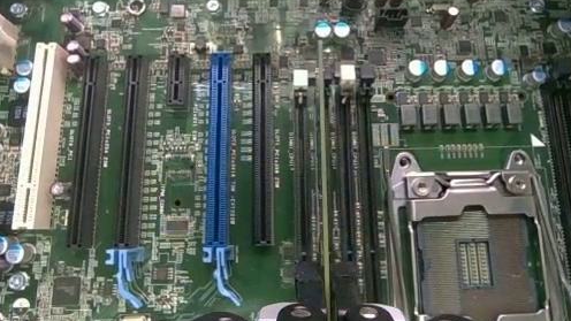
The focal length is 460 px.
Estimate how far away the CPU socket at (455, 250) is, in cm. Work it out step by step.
Real size ≈ 7.6 cm
Edges: (389, 251), (556, 250)
Apparent size = sqrt((556 - 389)^2 + (251 - 250)^2) = 167 px
Depth = focal length * real size / apparent size = 460 * 7.6 / 167 = 20.9 cm
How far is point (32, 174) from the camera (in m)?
0.198
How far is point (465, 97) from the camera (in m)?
0.226
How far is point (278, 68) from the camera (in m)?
0.229
